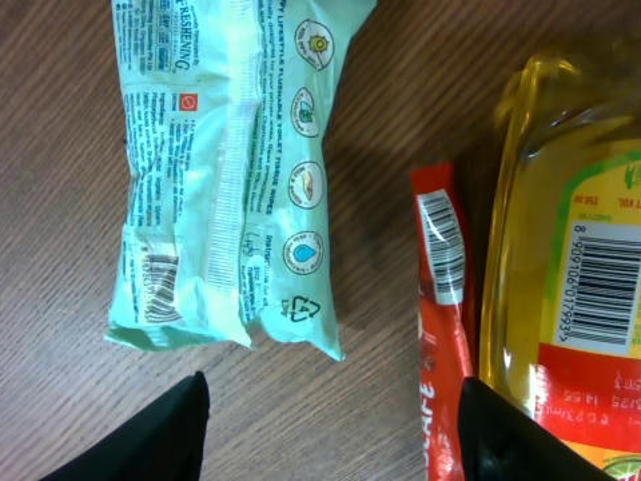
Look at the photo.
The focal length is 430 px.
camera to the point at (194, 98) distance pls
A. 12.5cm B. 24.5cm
A
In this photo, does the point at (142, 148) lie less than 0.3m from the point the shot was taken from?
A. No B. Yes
B
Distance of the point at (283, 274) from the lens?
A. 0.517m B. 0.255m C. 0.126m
C
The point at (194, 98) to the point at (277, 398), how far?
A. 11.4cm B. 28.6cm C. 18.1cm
A
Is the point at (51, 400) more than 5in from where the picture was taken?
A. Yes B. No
A
